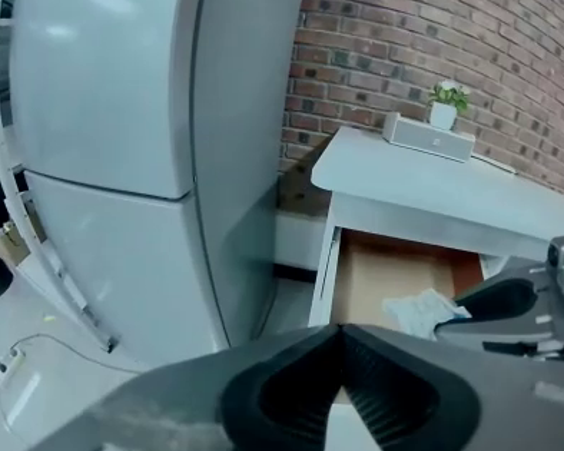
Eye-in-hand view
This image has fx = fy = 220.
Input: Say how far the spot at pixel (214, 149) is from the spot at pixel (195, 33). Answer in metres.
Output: Roughly 0.161 metres.
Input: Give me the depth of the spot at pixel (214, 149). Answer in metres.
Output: Roughly 0.322 metres.
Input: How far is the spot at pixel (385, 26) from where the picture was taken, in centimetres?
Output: Roughly 47.4 centimetres.
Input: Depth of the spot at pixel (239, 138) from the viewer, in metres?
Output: Roughly 0.402 metres.
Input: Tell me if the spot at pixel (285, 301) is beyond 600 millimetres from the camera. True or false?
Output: True.
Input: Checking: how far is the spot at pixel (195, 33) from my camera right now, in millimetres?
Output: Roughly 191 millimetres.
